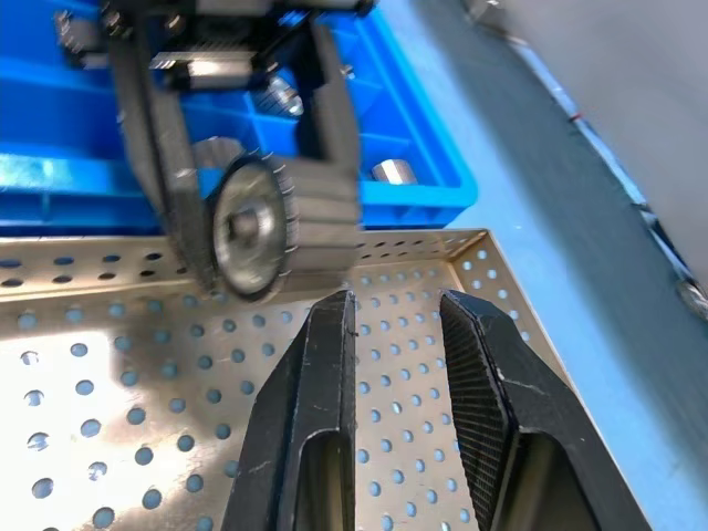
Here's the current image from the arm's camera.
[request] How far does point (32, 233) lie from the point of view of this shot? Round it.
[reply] about 14cm
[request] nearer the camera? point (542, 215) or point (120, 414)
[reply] point (120, 414)
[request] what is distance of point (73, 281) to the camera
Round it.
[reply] about 16cm
